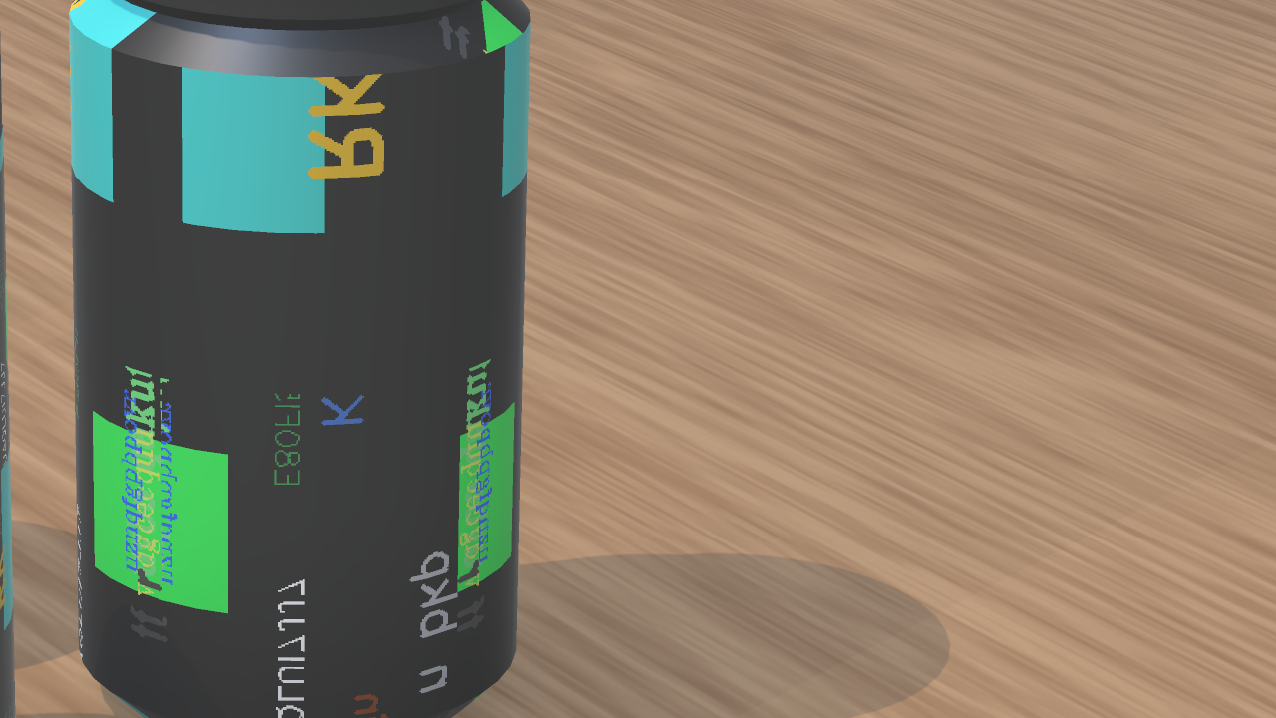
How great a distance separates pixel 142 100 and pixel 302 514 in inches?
2.37

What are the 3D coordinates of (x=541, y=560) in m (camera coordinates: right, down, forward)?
(-0.015, 0.031, 0.670)

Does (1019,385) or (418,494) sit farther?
(1019,385)

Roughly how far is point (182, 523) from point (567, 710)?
0.220 ft

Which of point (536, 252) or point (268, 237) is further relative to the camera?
point (536, 252)

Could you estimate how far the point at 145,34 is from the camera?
0.570m

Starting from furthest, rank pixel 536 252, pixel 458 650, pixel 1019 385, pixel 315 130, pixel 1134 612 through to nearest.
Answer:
pixel 536 252 → pixel 1019 385 → pixel 1134 612 → pixel 458 650 → pixel 315 130

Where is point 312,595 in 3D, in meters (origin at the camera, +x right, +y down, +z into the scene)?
(-0.044, 0.032, 0.587)

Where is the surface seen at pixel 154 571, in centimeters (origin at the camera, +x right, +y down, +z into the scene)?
(-6.6, 2.9, 59.2)

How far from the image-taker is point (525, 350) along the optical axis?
2.492ft

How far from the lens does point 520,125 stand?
589 mm

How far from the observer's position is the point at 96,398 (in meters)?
0.593

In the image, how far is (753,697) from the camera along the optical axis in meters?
0.625

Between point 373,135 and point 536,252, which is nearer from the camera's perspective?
point 373,135

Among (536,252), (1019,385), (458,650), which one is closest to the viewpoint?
(458,650)

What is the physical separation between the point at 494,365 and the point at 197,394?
0.042 m

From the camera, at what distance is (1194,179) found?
86.6 centimetres

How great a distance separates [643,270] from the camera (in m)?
0.802

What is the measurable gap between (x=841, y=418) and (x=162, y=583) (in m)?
0.174

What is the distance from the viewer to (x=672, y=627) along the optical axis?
0.647 metres

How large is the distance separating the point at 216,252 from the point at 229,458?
0.029 meters

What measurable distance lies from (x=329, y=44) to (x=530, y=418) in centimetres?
17.3

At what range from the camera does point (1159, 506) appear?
70.0cm
